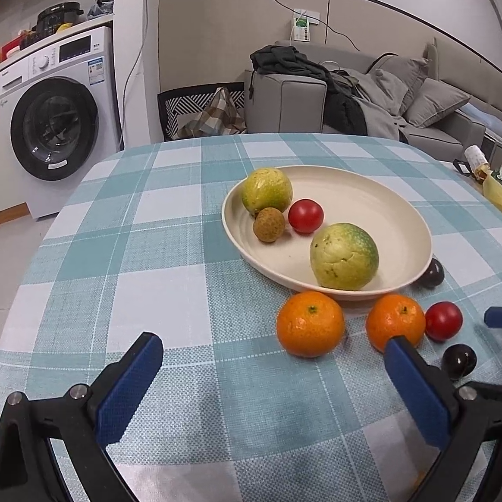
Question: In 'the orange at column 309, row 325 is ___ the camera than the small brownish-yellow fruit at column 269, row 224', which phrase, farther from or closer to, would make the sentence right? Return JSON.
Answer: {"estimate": "closer to"}

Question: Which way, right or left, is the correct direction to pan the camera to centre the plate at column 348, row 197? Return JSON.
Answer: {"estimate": "right"}

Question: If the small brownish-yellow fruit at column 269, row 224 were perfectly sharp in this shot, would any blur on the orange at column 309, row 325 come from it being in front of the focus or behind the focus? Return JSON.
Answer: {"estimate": "in front of the focus"}

